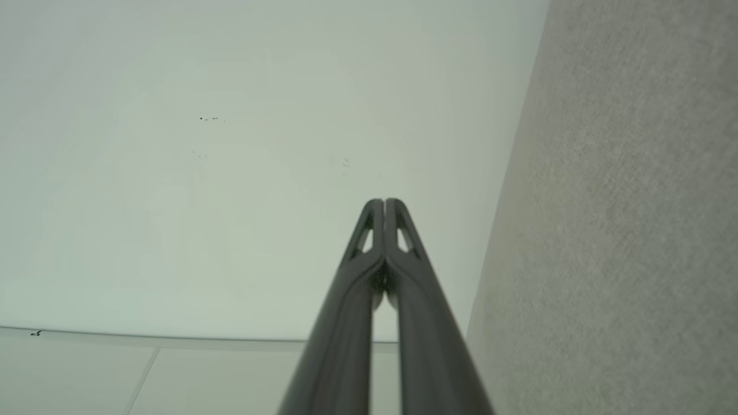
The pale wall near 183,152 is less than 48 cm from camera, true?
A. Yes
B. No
B.
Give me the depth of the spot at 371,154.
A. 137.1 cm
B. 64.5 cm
B.
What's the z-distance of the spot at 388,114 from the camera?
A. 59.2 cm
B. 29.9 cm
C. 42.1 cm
A.
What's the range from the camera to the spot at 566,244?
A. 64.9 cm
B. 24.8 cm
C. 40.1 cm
B.
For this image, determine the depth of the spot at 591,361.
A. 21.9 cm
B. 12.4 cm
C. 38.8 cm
A.
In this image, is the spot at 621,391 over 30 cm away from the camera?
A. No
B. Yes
A.
